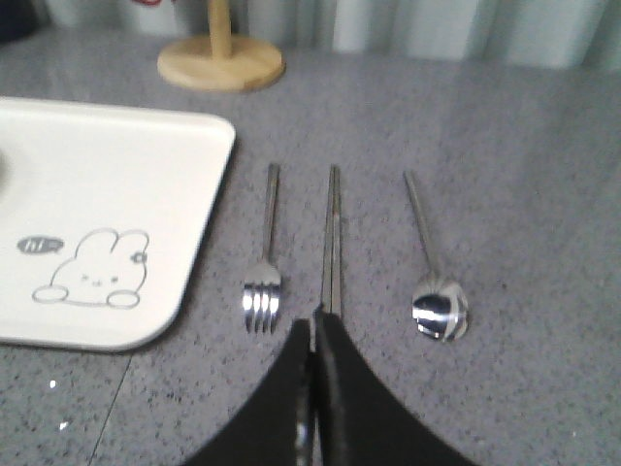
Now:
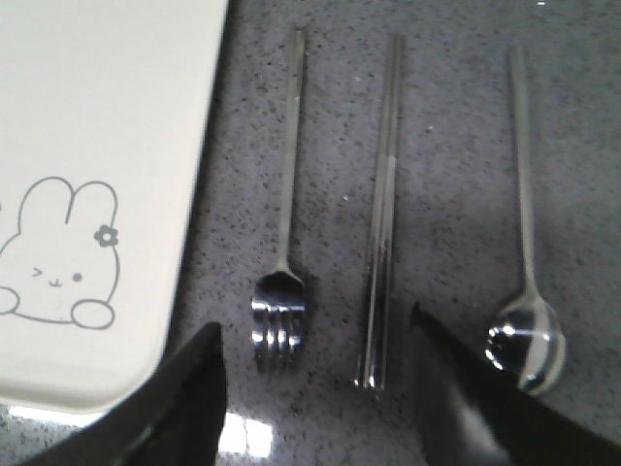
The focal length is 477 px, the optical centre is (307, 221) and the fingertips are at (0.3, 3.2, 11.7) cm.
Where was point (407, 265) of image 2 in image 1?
[351, 271]
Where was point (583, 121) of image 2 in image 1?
[456, 202]
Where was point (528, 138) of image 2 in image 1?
[422, 208]
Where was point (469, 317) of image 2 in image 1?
[398, 297]
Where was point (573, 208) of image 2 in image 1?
[459, 240]
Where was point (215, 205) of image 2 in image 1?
[217, 243]
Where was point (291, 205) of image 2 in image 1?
[270, 238]
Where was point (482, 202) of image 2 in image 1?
[398, 238]
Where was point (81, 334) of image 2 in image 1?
[113, 310]
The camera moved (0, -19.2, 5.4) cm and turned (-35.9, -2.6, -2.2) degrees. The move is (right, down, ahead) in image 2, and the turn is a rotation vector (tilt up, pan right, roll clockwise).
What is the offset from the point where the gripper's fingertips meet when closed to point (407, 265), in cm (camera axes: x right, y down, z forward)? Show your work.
Match in image 1: (351, 271)
Lens distortion: small
Without the rotation = (351, 271) rotated by (35.9, 2.6, 2.2) degrees = (386, -52)
Parallax in y = -52 - 265 = -317 px
Pixels from centre = -52 - 221 = -273 px
Depth = (focal length * move down - pixels from centre * move ahead) / parallax = (477 * (-19.2) - (-273) * 5.4) / (-317) = (-9158.4 - (-1474.2)) / (-317) = -7684.2 / (-317) = 24.2 cm
Right of the camera = (x - centre x) * depth / focal length = (407 - 307) * 24.2 / 477 = 5.1 cm
Down from the camera = (y - centre y) * depth / focal length = (265 - 221) * 24.2 / 477 = 2.2 cm
From the fingertips = (right, down, depth) - fingertips = (5.1, 2.2, 24.2) - (0.3, 3.2, 11.7) = (4.8, -1.0, 12.5) cm
If I closed now, would that point be between the fingertips? no
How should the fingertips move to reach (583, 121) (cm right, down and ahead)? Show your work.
Match in image 1: (456, 202)
Lens distortion: small
Without the rotation = (456, 202) rotated by (35.9, 2.6, 2.2) degrees = (532, -149)
Parallax in y = -149 - 121 = -270 px
Pixels from centre = -149 - 221 = -370 px
Depth = (focal length * move down - pixels from centre * move ahead) / parallax = (477 * (-19.2) - (-370) * 5.4) / (-270) = (-9158.4 - (-1998)) / (-270) = -7160.4 / (-270) = 26.5 cm
Right of the camera = (x - centre x) * depth / focal length = (583 - 307) * 26.5 / 477 = 15.3 cm
Down from the camera = (y - centre y) * depth / focal length = (121 - 221) * 26.5 / 477 = -5.6 cm
From the fingertips = (right, down, depth) - fingertips = (15.3, -5.6, 26.5) - (0.3, 3.2, 11.7) = (15.0, -8.8, 14.8) cm
If I closed now, would that point be between the fingertips? no
